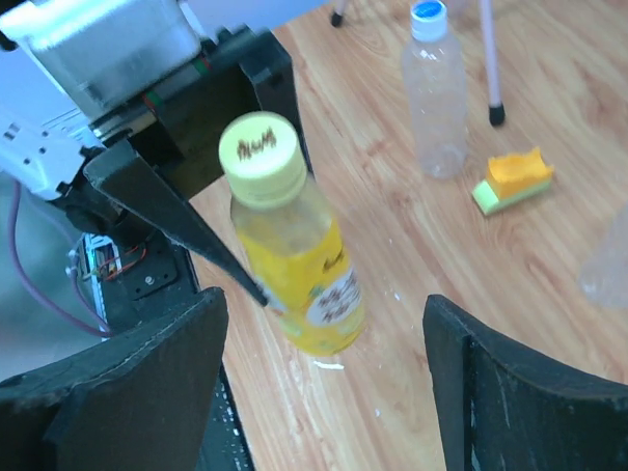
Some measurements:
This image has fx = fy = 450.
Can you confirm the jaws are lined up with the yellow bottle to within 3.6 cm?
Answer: Yes.
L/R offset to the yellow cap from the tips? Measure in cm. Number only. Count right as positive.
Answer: -2.3
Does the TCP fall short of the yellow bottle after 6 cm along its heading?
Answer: No.
